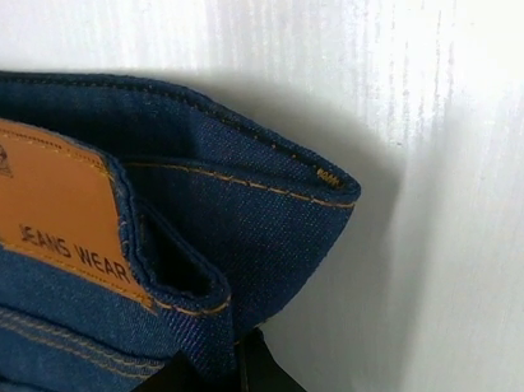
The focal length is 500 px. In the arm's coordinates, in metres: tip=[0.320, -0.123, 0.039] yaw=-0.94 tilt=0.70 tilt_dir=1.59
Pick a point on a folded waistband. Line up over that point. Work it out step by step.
Folded waistband: at (126, 238)
Going straight down, the gripper lands at: (265, 300)
Gap right in the image ≈ -0.026 m
Gap up in the image ≈ 0.029 m
Image right, in the arm's axes = (cos(yaw), sin(yaw)) = (cos(-0.94), sin(-0.94)) = (0.590, -0.808)
Image up, in the arm's axes = (-sin(yaw), cos(yaw)) = (0.808, 0.590)
Move = gap right * image right + gap up * image up = -0.026 * (0.590, -0.808) + 0.029 * (0.808, 0.590) = (0.008, 0.038) m
Target = tip + move = (0.320, -0.123) + (0.008, 0.038) = (0.328, -0.085) m
Distance to move = sqrt(0.008^2 + 0.038^2) = 0.039 m
Lined up to begin with (within 0.02 m)? 0.039 >= 0.02, so no
